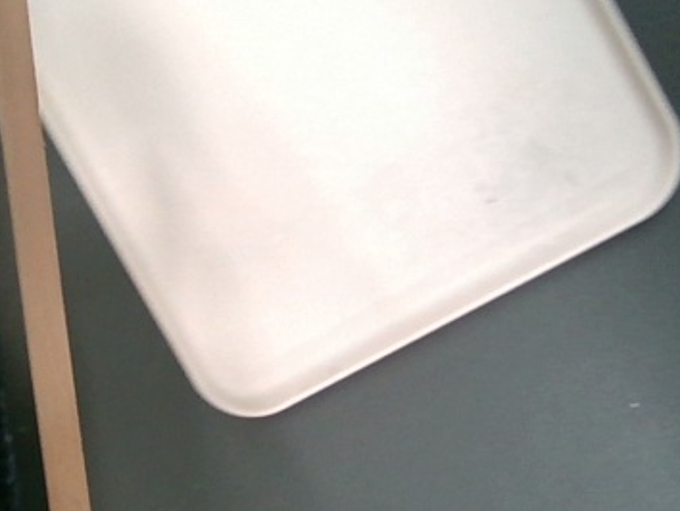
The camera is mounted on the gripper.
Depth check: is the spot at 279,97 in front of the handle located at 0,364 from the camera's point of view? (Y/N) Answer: N
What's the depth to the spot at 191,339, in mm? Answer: Somewhere near 397 millimeters.
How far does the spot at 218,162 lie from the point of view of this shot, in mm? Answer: About 389 millimeters from the camera.
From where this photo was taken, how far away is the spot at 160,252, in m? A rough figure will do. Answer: Roughly 0.39 meters from the viewpoint.
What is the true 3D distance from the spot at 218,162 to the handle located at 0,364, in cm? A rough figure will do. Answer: Roughly 28 centimeters in a straight line.
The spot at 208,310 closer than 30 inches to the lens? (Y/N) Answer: Y
